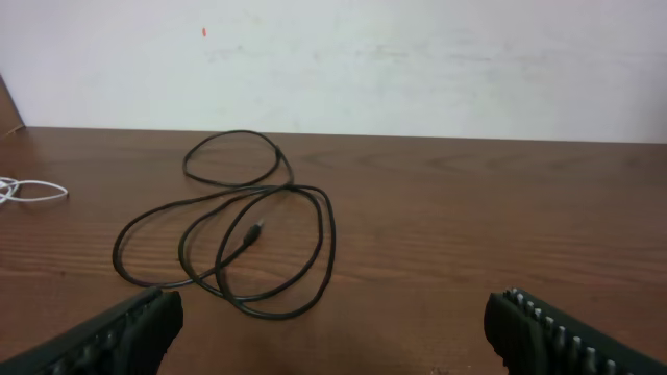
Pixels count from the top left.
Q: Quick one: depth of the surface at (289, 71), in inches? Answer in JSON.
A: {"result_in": 22.2}
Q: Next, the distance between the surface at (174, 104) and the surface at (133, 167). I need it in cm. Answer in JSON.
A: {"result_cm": 15.1}
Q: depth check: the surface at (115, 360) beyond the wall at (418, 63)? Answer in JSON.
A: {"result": false}
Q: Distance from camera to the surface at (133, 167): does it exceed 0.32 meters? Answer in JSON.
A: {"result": true}
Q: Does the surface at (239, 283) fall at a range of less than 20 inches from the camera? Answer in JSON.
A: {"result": true}
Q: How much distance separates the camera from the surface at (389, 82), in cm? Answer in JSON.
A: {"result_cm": 57.1}
